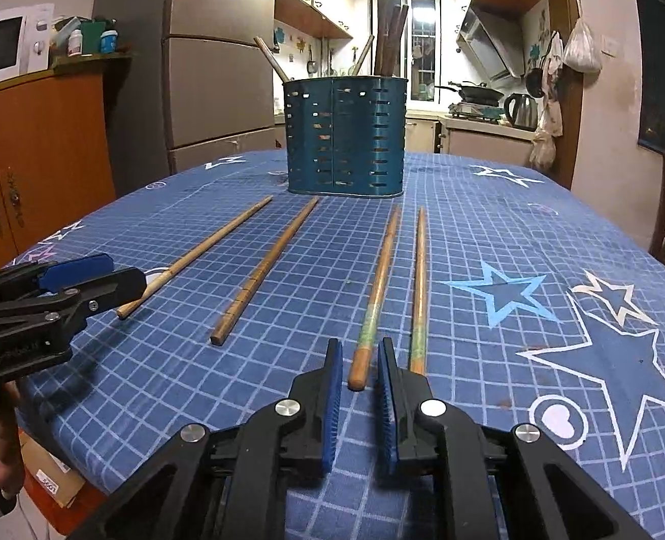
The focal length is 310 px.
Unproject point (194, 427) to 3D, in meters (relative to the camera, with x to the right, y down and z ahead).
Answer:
(-0.035, 0.039, 0.066)

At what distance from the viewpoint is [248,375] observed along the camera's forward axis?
127 millimetres

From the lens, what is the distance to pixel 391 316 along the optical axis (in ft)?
0.529

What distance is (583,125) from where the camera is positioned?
0.889 metres

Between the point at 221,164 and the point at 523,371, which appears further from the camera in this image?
the point at 221,164

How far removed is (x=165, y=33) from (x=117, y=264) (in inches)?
32.47

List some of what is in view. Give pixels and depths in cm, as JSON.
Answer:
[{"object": "greenish chopstick", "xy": [377, 306], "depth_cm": 16.3}]

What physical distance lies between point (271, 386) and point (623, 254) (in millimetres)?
334

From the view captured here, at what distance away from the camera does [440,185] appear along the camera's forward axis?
0.404 m

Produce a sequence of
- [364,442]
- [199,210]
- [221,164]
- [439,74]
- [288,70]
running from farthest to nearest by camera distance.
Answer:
[439,74]
[288,70]
[221,164]
[199,210]
[364,442]

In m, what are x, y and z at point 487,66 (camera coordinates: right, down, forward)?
(1.238, -1.684, 1.935)

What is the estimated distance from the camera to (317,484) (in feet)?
0.274

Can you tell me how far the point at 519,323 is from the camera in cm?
14.6

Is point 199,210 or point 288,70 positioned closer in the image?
point 199,210

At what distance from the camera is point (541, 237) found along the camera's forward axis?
0.810ft

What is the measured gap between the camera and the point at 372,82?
289mm

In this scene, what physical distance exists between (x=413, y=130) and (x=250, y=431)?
3.008m

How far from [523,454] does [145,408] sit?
5.34 inches
